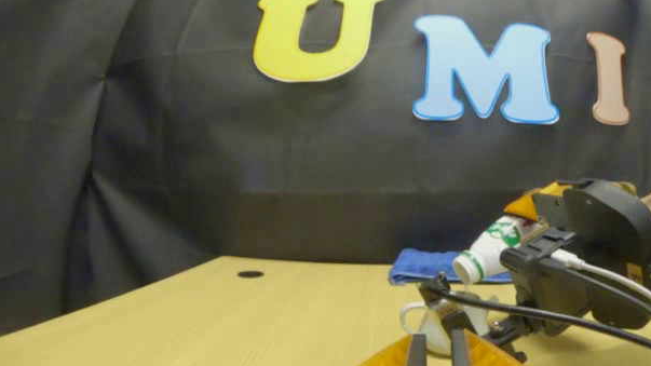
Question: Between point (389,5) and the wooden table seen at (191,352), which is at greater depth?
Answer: The farther one is point (389,5).

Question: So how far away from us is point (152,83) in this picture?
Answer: 87.1 centimeters or so.

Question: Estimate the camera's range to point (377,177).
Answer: About 77.7 centimeters from the camera.

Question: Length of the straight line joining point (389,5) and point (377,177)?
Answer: They're about 51.8 centimeters apart.

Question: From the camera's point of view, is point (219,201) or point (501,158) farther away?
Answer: Point (219,201) is deeper.

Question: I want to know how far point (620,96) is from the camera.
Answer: Roughly 66.6 centimeters.

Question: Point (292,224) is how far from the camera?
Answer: Close to 83.2 centimeters.

